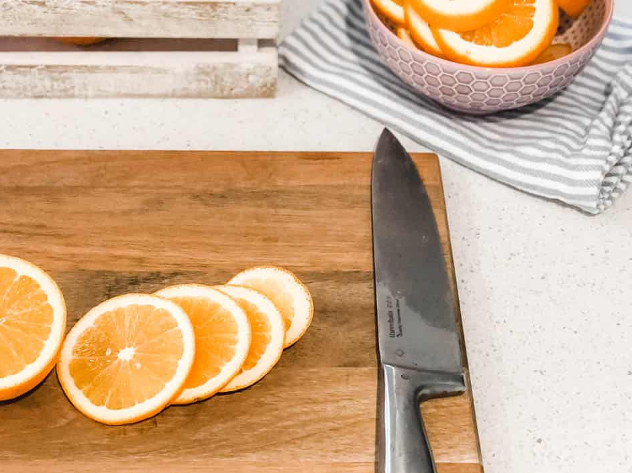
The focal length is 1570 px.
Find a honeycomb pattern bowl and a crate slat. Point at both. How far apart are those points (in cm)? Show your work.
Honeycomb pattern bowl: pixel (494, 80), depth ≈ 92.8 cm
Crate slat: pixel (60, 13), depth ≈ 94.7 cm
Difference in the image plane ≈ 26.2 cm
Depth difference = 94.7 − 92.8 = 1.9 cm
Straight-line distance = √(difference in the image plane² + depth difference²) = √(26.2² + 1.9²) = 26.3 cm
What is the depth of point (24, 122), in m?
0.986
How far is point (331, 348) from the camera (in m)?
0.836
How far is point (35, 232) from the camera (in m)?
0.890
